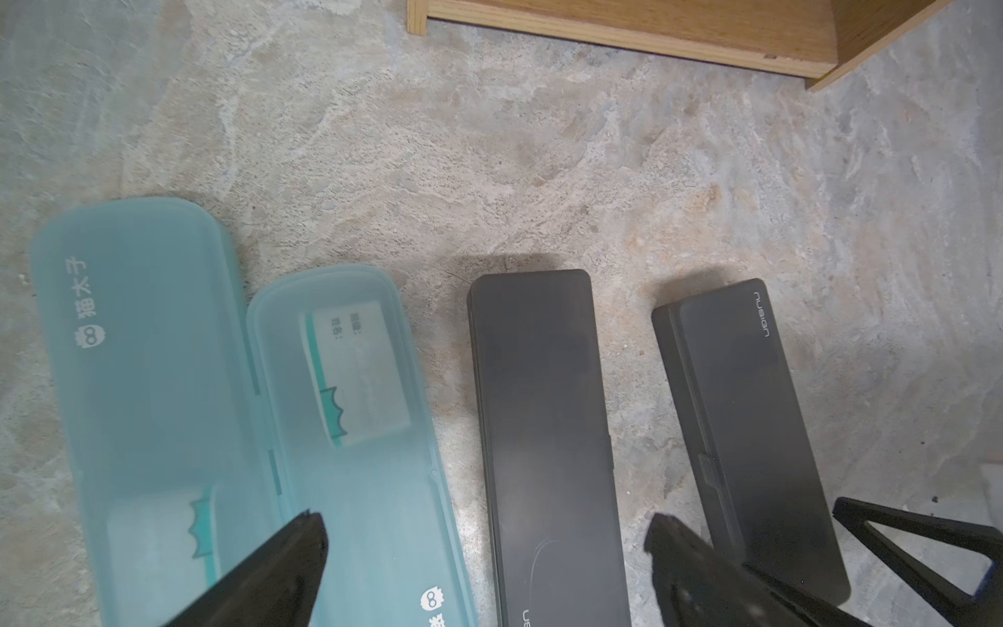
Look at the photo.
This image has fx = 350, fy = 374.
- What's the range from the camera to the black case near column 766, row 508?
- 0.205 m
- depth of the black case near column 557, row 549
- 0.179 m
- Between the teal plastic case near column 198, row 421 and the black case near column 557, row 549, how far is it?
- 0.180 m
